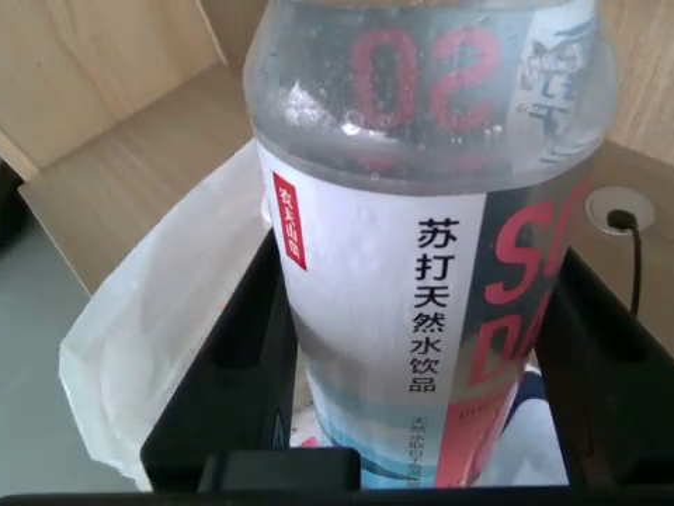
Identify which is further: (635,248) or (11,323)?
(11,323)

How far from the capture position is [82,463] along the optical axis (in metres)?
1.109

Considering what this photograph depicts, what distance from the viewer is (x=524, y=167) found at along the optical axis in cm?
5.9

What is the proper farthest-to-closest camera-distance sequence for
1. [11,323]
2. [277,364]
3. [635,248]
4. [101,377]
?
1. [11,323]
2. [635,248]
3. [101,377]
4. [277,364]

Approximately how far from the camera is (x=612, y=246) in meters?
0.392

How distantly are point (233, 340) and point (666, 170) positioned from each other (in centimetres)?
48.1

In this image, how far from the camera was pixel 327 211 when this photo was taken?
0.216 feet

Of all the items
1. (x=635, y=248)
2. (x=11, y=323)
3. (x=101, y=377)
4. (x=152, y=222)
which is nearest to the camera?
(x=101, y=377)

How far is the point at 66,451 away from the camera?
1136 millimetres

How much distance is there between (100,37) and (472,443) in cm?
66.3

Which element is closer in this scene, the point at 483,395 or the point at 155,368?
the point at 483,395

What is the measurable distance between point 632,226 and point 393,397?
0.406 metres

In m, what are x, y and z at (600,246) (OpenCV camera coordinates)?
(0.238, -0.006, 0.395)

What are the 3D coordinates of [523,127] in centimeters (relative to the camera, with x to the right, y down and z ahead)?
(2.5, -1.7, 5.9)

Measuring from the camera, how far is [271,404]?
3.07 inches

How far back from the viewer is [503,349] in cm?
8.6

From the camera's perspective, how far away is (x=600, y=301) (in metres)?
0.085

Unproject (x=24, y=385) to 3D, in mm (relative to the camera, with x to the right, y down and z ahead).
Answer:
(-828, 354, 1266)

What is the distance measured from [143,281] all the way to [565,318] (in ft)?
1.018

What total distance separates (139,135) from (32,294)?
1100 millimetres

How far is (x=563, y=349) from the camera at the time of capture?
0.087m

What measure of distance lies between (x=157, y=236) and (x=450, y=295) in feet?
1.018

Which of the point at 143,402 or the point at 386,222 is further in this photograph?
the point at 143,402
